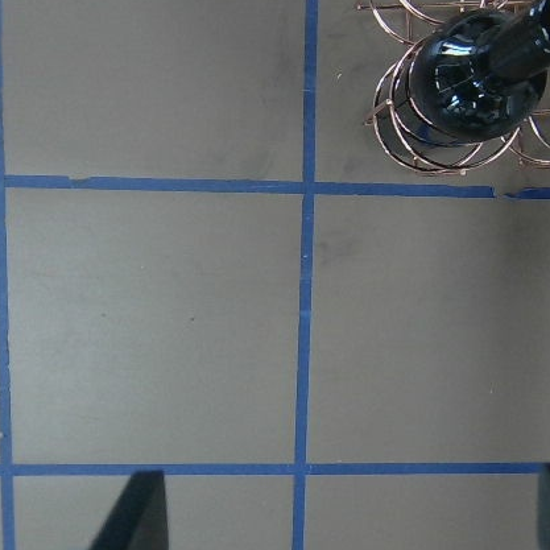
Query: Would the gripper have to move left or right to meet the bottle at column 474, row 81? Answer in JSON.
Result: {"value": "right"}
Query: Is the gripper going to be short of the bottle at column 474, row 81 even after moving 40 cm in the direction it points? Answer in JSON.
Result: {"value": false}
